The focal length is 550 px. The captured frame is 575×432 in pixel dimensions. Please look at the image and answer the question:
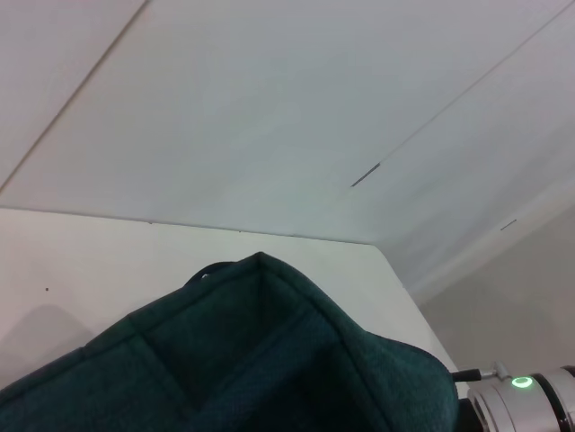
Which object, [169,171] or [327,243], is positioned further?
[327,243]

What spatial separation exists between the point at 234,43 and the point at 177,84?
0.046 meters

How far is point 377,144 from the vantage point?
23.08 inches

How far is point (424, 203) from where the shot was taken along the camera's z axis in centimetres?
84.3

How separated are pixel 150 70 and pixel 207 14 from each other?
51mm

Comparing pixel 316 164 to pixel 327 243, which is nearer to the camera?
pixel 316 164

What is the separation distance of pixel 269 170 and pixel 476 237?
822 millimetres

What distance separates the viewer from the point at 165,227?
0.517 metres

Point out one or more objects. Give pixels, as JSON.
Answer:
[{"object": "green light", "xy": [522, 383]}]

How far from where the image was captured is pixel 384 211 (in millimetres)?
779

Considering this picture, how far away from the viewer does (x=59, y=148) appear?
368 mm

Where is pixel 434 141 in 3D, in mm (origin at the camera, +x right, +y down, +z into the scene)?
(181, -91, 652)

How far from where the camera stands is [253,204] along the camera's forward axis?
22.42 inches

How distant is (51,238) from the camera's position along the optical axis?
41.0 cm

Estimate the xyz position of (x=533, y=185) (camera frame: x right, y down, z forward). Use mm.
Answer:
(478, -62, 1052)

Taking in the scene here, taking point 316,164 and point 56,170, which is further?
point 316,164

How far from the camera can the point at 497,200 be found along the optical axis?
1022 mm

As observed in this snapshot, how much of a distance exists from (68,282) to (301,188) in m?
0.272
